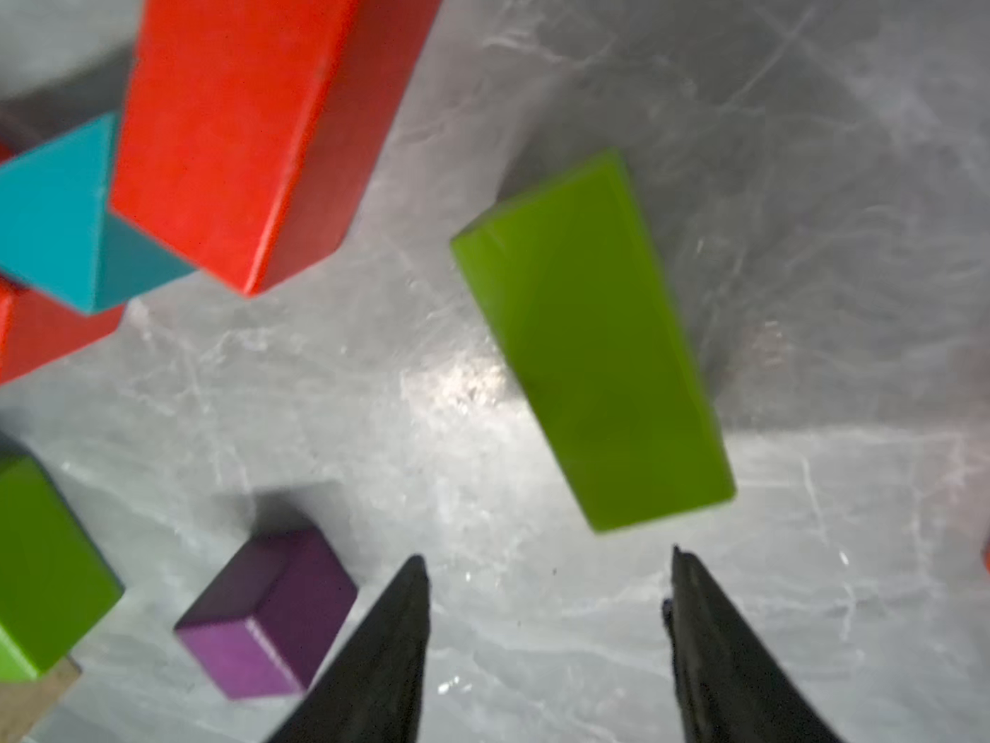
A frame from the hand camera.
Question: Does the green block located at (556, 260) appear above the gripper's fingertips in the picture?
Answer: yes

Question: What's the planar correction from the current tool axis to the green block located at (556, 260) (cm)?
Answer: right: 0.4 cm and up: 6.1 cm

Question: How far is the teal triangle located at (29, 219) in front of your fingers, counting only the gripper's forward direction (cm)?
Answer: 2.3 cm

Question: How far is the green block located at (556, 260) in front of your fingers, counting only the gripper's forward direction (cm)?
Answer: 0.9 cm

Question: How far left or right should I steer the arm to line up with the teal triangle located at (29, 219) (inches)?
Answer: left: 3.7 in

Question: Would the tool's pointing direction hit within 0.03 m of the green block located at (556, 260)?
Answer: no

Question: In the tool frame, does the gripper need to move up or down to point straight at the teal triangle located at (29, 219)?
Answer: up

